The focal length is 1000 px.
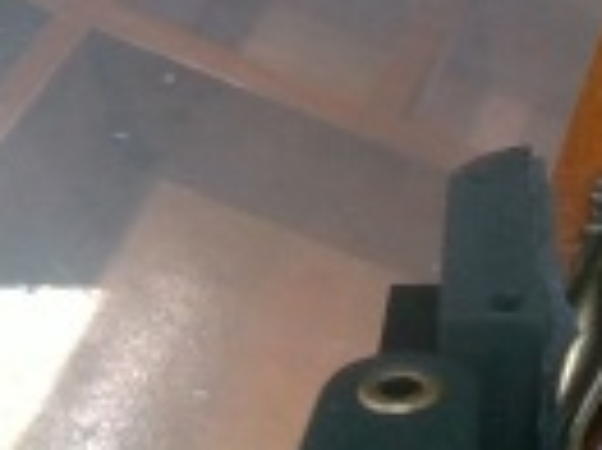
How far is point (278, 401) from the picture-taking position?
0.506 ft

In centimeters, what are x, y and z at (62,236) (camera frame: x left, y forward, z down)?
(4.0, 18.2, 0.2)

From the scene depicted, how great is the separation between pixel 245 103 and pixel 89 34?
39 mm

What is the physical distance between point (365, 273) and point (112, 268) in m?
0.043

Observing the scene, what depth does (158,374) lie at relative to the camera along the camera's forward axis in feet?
0.530

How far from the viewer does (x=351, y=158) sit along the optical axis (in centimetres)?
18.2

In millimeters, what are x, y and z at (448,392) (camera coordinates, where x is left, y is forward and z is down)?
(-11, 72, 12)

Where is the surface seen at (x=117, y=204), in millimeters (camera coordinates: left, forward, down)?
(31, 184, -4)

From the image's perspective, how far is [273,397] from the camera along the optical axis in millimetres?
156

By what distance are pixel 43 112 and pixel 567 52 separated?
10.0 centimetres

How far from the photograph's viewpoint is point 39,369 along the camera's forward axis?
165mm

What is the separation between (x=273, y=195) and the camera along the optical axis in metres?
0.181

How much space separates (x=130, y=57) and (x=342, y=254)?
0.210ft

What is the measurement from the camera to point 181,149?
190mm

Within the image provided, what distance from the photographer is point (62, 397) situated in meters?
0.160

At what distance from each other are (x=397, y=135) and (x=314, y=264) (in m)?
0.030

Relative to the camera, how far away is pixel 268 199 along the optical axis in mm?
180
